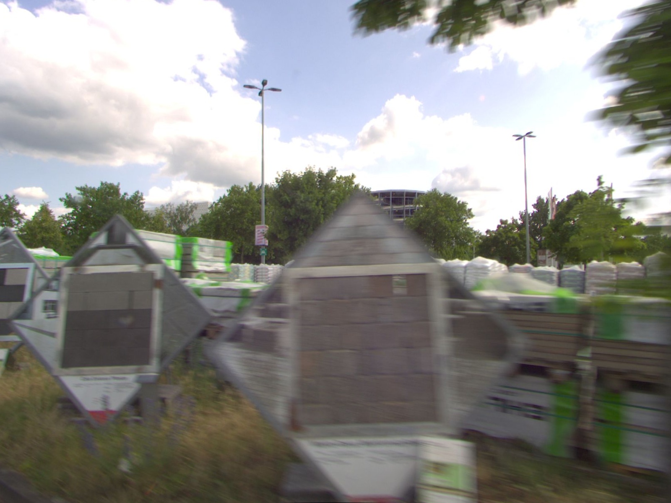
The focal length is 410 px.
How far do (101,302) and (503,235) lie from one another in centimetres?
4630

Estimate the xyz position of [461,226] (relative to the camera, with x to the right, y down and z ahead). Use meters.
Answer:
(17.59, -3.39, 57.76)

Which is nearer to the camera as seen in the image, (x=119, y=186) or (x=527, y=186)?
(x=527, y=186)

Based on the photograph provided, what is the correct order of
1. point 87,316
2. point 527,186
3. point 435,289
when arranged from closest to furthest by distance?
point 435,289, point 87,316, point 527,186

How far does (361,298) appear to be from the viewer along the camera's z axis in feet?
7.75

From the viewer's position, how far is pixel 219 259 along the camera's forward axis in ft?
22.8

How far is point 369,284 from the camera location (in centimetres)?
240

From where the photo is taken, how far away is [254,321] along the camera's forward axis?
4.51 meters

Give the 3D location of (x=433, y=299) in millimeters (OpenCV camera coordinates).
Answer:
(558, 266, 2349)

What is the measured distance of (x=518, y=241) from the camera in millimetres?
47096

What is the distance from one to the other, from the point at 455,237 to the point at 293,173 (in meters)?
42.9

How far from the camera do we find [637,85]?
1.58 meters

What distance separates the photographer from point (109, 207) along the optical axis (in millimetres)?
43534

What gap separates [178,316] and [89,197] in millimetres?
46928

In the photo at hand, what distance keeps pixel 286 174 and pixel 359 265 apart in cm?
2254

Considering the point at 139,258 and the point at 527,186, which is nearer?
the point at 139,258

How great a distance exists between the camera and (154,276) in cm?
366

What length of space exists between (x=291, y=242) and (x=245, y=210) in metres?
26.9

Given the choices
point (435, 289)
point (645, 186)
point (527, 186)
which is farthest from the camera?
point (527, 186)

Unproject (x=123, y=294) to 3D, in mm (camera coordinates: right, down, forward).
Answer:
(-1865, 365, 3612)

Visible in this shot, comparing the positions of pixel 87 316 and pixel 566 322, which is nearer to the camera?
pixel 566 322

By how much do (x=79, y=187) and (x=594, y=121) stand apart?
165 ft

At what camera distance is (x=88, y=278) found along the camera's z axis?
12.0 ft
